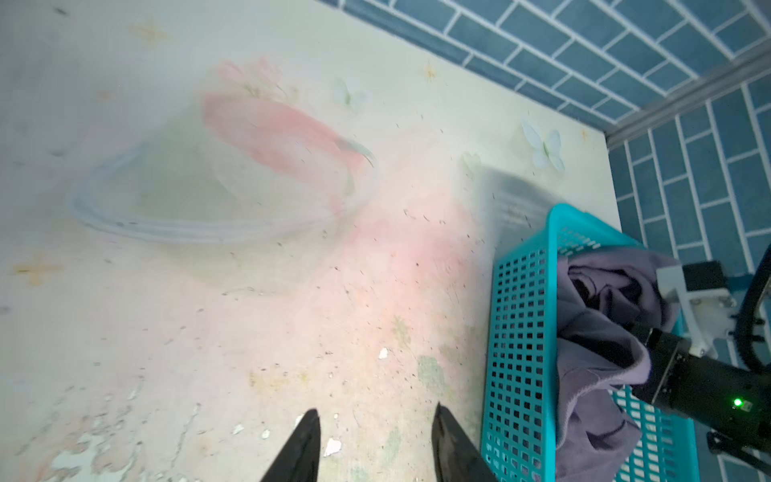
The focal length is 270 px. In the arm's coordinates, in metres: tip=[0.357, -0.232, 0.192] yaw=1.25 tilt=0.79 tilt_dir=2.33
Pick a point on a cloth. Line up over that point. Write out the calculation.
Cloth: at (606, 280)
Spot straight below the gripper: (289, 360)
Offset right in the picture ≈ 0.363 m
Offset up in the picture ≈ 0.080 m
Picture right, in the arm's axes = (cos(yaw), sin(yaw)) = (cos(1.25), sin(1.25)) = (0.315, 0.949)
Picture up, in the arm's axes = (-sin(yaw), cos(yaw)) = (-0.949, 0.315)
Move = offset right × picture right + offset up × picture up = 0.363 × (0.315, 0.949) + 0.080 × (-0.949, 0.315) = (0.038, 0.370) m
New position = tip + move = (0.357, -0.232) + (0.038, 0.370) = (0.395, 0.138) m
Length of the move = √(0.038² + 0.370²) = 0.372 m
Lined up already (within 0.02 m)? 0.372 ≥ 0.02, so no
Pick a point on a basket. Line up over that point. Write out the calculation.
Basket: at (520, 387)
Spot straight below the gripper: (289, 360)
Offset right in the picture ≈ 0.225 m
Offset up in the picture ≈ -0.030 m
Picture right, in the arm's axes = (cos(yaw), sin(yaw)) = (cos(1.25), sin(1.25)) = (0.315, 0.949)
Picture up, in the arm's axes = (-sin(yaw), cos(yaw)) = (-0.949, 0.315)
Move = offset right × picture right + offset up × picture up = 0.225 × (0.315, 0.949) + (-0.030) × (-0.949, 0.315) = (0.099, 0.204) m
New position = tip + move = (0.357, -0.232) + (0.099, 0.204) = (0.456, -0.028) m
Length of the move = √(0.099² + 0.204²) = 0.227 m
Lined up already (within 0.02 m)? 0.227 ≥ 0.02, so no
